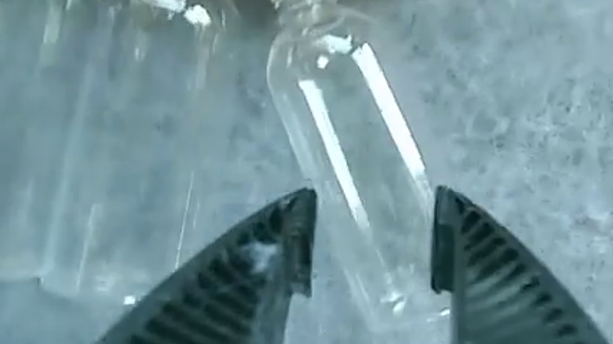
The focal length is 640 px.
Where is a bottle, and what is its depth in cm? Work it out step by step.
Location: (146, 128)
Endpoints: (86, 105), (210, 135)
Size in the image = √((210 − 86)² + (135 − 105)²) = 128 px
Actual size ≈ 3.9 cm
Distance = focal length × actual size ÷ size in the image = 640 × 3.9 ÷ 128 = 19.5 cm
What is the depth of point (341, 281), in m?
0.21
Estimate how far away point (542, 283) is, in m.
0.10
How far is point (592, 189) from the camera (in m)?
0.23
